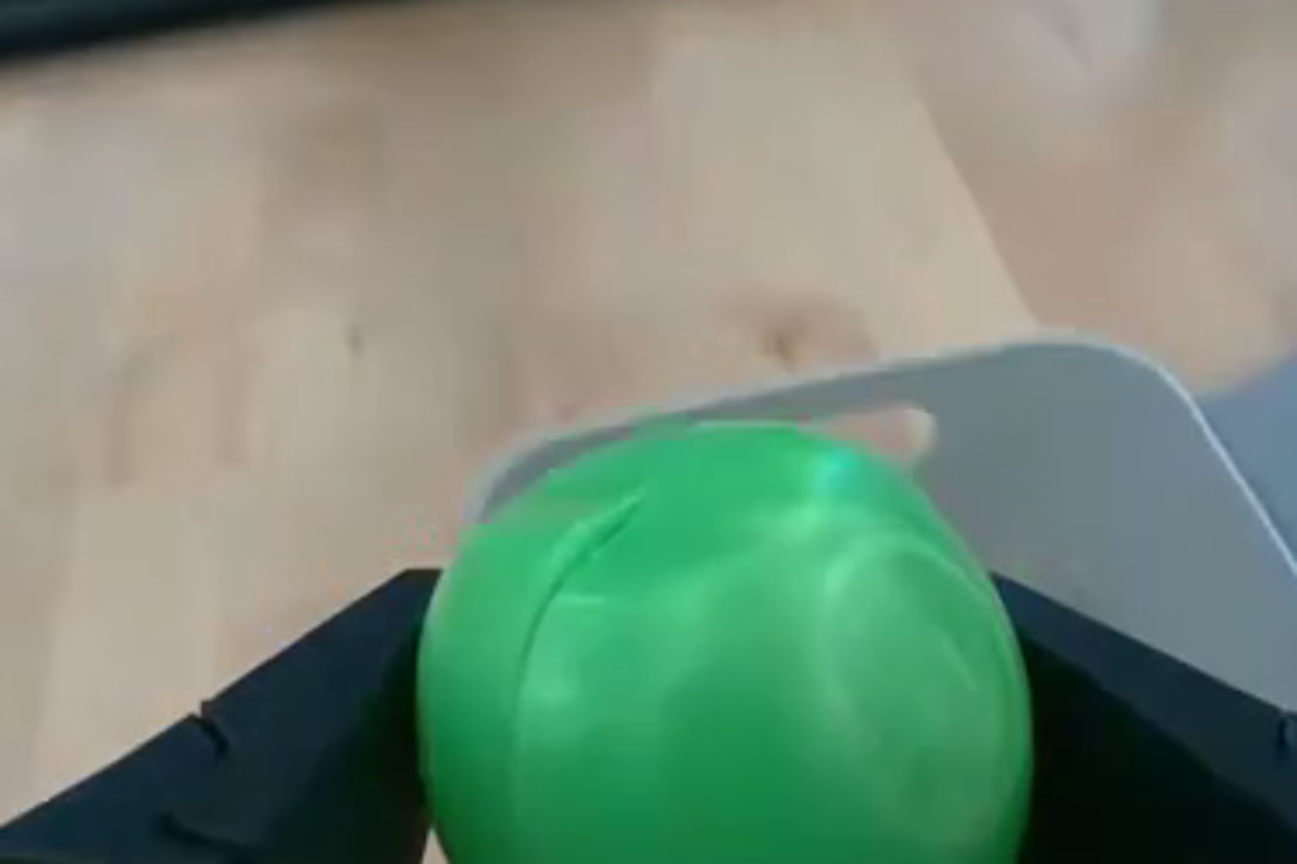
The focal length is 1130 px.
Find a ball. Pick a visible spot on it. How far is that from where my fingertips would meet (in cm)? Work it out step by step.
Where the fingertips would meet: pixel (716, 635), depth ~ 11.0 cm
Ball: pixel (723, 674), depth ~ 7.5 cm
Ahead = object depth - fingertip depth = 7.5 - 11.0 = -3.5 cm
Right of the fingertips ~ -0.3 cm
Down from the fingertips ~ -0.3 cm
Distance = sqrt(ahead**2 + right**2 + down**2) = sqrt((-3.5)**2 + (-0.3)**2 + (-0.3)**2) = 3.5 cm
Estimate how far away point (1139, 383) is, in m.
0.211
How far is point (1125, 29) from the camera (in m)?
0.401
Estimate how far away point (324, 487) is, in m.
0.312
